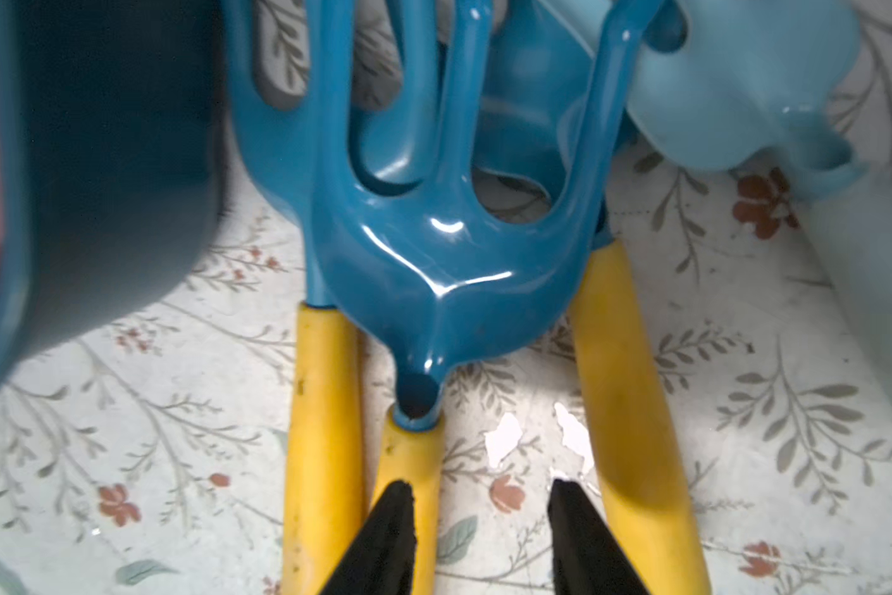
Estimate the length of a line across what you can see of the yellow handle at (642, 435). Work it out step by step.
Physical span ≈ 2.2 cm
Edges: (592, 447), (673, 428)
Apparent span = √((673 − 592)² + (447 − 428)²) = 83 px
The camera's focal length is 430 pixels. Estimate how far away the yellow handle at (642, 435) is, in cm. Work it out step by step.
Distance = focal length × physical span ÷ apparent span = 430 × 2.2 ÷ 83 = 11.4 cm
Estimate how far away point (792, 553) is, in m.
0.135
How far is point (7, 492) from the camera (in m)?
0.174
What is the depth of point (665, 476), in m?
0.112
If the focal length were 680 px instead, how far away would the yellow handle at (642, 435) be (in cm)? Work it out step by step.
Distance = focal length × physical span ÷ apparent span = 680 × 2.2 ÷ 83 = 18.0 cm
